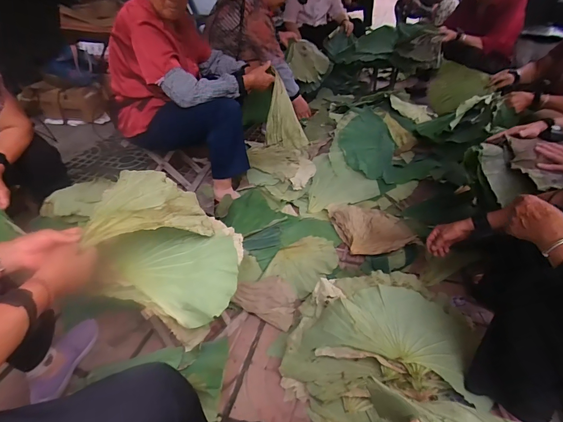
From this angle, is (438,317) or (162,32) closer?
(438,317)

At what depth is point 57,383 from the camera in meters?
0.85

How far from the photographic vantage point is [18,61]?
82.53 inches

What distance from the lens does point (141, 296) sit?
0.70 meters

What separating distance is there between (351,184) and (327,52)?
116.6cm

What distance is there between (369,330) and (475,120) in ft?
2.92

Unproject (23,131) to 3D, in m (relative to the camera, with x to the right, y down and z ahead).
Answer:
(-0.766, -0.235, 0.999)

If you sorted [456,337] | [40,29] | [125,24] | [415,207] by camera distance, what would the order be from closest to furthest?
[456,337] < [125,24] < [415,207] < [40,29]

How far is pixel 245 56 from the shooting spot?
5.525ft

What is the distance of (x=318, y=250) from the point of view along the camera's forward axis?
4.112 ft

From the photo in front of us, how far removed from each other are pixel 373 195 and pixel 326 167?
9.68 inches

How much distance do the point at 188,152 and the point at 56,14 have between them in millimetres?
1310

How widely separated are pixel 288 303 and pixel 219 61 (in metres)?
1.06

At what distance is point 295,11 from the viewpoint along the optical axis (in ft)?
7.76

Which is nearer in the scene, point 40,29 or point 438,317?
point 438,317

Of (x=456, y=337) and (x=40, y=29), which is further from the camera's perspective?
(x=40, y=29)

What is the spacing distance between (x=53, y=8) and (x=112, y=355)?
2.20m

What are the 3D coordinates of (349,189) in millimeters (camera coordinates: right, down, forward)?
(295, -94, 1454)

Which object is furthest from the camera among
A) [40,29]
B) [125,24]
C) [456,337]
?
[40,29]

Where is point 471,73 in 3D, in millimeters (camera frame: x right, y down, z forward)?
(711, -516, 1264)

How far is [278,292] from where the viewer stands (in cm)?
107.4

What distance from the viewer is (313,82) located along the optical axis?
6.742ft

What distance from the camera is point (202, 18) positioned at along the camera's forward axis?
1573 mm
